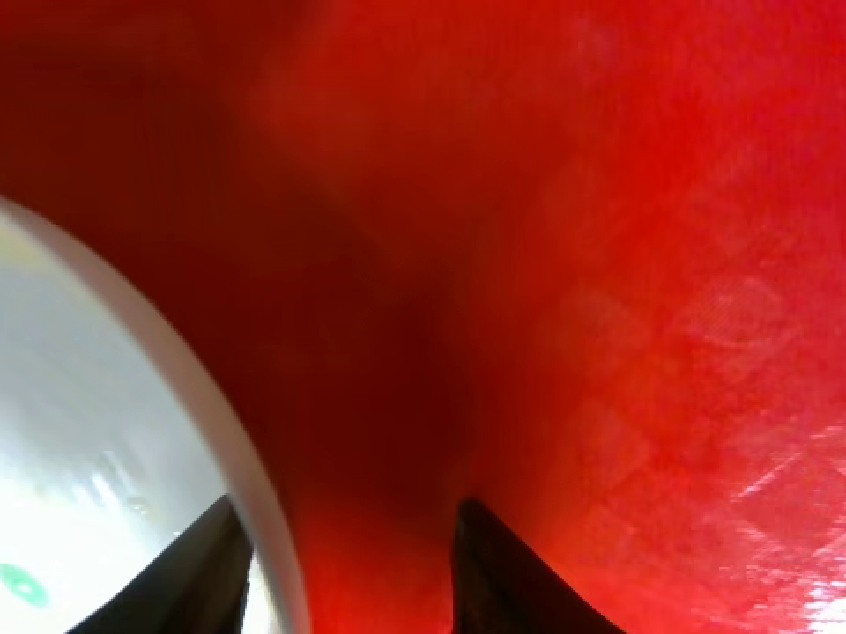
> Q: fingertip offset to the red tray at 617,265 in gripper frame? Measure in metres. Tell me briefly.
About 0.038 m right, 0.044 m up and 0.004 m forward.
